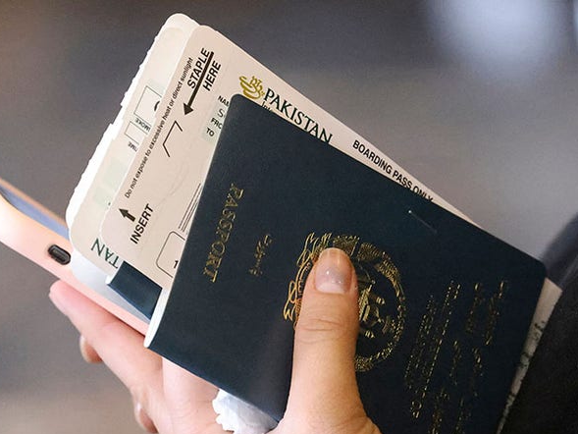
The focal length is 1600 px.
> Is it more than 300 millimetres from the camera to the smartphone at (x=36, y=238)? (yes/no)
Yes
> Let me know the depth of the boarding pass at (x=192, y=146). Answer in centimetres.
Somewhere near 52.5 centimetres.
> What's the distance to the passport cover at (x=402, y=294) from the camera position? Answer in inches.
21.7 inches from the camera.
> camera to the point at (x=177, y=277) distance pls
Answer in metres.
It's roughly 0.499 metres from the lens.
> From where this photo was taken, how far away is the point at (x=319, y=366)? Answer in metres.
Its depth is about 0.520 metres.
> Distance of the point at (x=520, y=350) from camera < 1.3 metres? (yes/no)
Yes
